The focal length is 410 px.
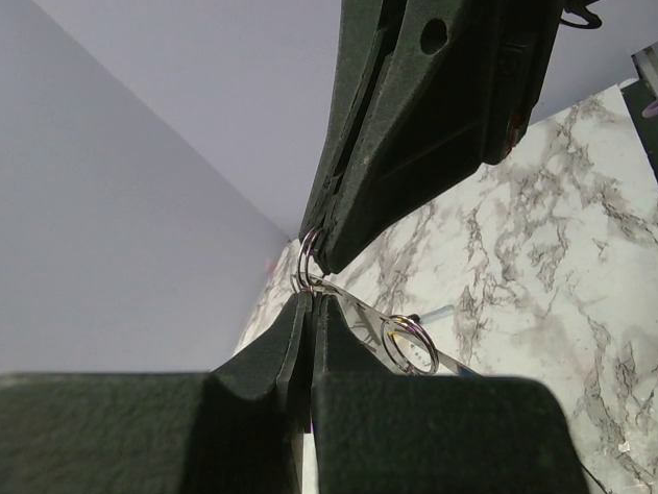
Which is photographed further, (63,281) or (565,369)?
(63,281)

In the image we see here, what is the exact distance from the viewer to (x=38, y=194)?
0.647 metres

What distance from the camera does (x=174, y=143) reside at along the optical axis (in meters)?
0.867

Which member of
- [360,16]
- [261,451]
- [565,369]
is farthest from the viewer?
[565,369]

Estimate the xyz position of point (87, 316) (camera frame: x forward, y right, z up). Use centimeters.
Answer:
(64.7, -38.5, -11.0)

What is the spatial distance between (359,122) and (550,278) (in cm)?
36.7

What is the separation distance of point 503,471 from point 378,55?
0.126 metres

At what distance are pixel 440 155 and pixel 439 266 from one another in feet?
1.342

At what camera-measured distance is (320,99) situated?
0.740m

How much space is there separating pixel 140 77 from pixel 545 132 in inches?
29.21

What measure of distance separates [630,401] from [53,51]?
96.3 centimetres

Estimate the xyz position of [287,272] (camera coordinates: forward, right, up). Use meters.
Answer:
(0.889, -0.090, -0.056)

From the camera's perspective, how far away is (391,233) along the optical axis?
695 mm

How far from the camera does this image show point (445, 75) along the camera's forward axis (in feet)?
0.454

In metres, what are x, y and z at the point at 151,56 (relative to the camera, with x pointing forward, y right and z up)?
(0.769, -0.333, 0.357)

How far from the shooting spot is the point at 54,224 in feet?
2.142

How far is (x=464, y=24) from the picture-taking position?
11.6 centimetres

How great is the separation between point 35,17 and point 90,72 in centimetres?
11.2

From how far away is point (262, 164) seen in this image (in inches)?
34.72

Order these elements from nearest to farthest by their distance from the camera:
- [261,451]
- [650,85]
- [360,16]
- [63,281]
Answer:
[261,451], [360,16], [650,85], [63,281]

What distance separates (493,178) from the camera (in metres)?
0.604

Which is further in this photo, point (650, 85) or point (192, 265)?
point (192, 265)

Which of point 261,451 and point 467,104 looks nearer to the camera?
point 261,451
